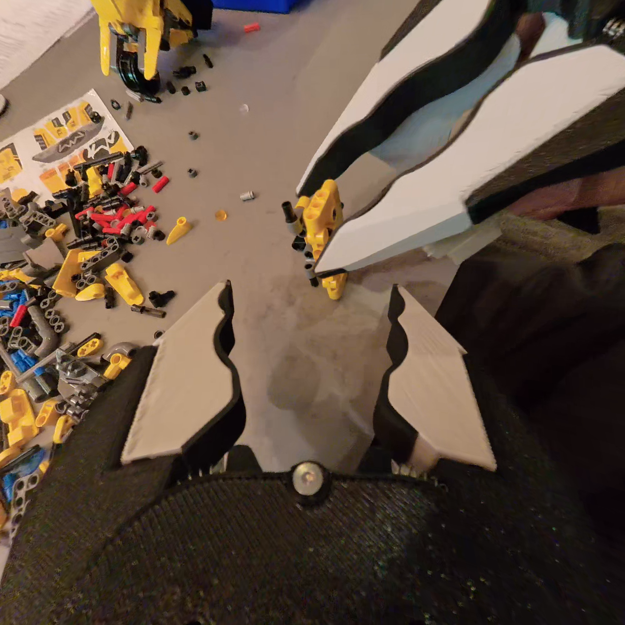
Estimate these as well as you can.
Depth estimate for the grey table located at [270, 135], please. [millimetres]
223 mm

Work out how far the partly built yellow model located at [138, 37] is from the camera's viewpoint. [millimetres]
237 mm

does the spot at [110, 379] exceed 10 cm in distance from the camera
yes

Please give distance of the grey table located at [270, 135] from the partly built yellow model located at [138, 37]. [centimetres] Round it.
16 cm

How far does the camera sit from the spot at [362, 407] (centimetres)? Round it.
14 cm

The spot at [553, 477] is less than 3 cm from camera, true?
no

